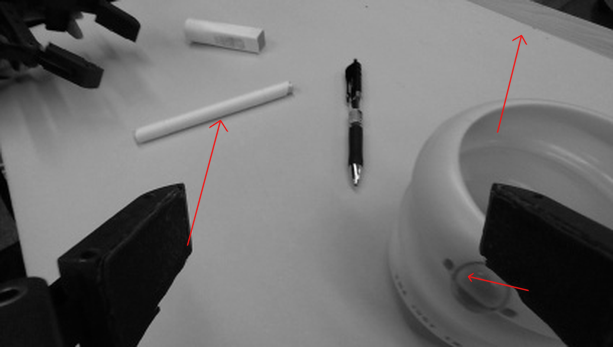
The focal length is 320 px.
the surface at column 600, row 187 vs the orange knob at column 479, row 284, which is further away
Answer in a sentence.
As for the surface at column 600, row 187 and the orange knob at column 479, row 284, the farther away is the surface at column 600, row 187.
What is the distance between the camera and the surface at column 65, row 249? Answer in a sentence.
The camera is separated from the surface at column 65, row 249 by 217 mm.
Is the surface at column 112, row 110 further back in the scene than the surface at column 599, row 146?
Yes.
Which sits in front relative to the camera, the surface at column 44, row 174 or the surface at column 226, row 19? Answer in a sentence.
Between the surface at column 44, row 174 and the surface at column 226, row 19, the one closer to the camera is the surface at column 44, row 174.
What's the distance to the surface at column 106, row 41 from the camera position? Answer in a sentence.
Seen from the camera, the surface at column 106, row 41 lies at a depth of 376 mm.
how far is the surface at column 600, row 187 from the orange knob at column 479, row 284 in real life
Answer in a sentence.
The direct distance between the orange knob at column 479, row 284 and the surface at column 600, row 187 works out to 95 mm.
